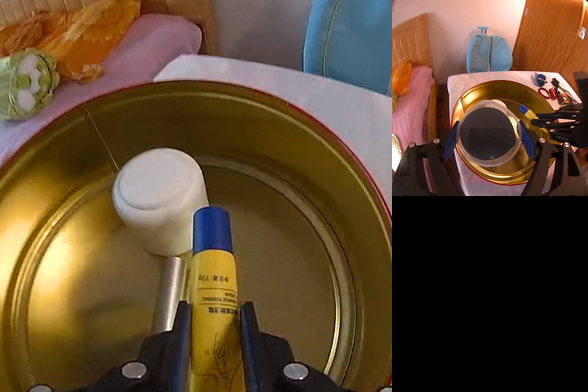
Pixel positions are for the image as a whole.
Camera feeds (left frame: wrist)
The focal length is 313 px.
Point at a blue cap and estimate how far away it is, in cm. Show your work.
Location: (213, 230)
Opposite edges: (192, 230), (230, 229)
Size in pixels = sqrt((230 - 192)**2 + (230 - 229)**2) = 38 px
Physical size ~ 1.7 cm
Depth = focal length * physical size / size in pixels = 313 * 1.7 / 38 = 14.0 cm
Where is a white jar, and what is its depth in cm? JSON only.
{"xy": [159, 204], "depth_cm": 17.8}
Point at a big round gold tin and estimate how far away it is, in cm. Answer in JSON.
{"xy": [292, 137], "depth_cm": 19.3}
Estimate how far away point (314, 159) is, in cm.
19.0
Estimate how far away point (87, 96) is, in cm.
70.4
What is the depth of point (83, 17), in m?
0.80
